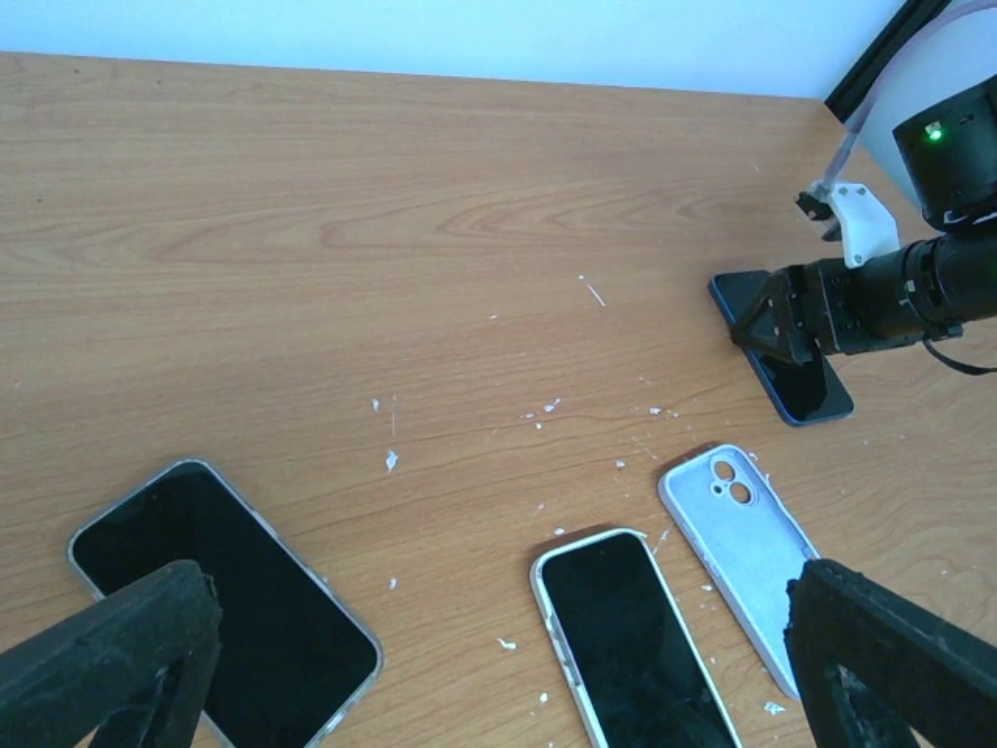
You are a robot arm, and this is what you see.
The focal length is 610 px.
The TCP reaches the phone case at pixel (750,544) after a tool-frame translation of 6 inches right, 8 inches down and 10 inches forward.
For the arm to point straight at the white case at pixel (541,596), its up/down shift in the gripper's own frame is 7 inches down.
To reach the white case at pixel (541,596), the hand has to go right.
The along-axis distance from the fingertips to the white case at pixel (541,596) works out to 7 inches.
